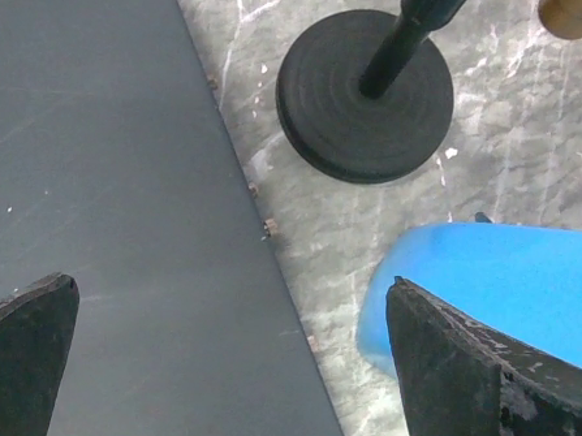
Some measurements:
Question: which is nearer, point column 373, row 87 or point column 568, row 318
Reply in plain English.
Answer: It looks like point column 568, row 318 is nearer.

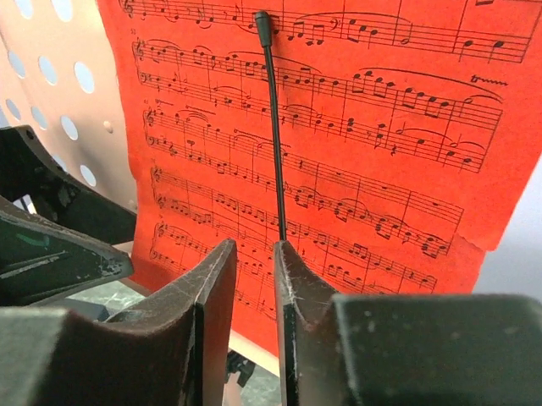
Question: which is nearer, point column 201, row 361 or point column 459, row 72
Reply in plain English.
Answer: It looks like point column 201, row 361 is nearer.

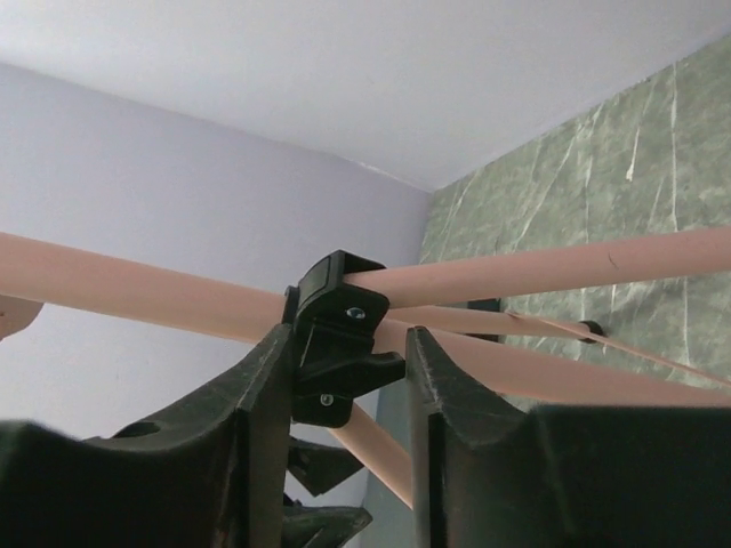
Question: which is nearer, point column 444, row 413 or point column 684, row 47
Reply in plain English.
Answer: It looks like point column 444, row 413 is nearer.

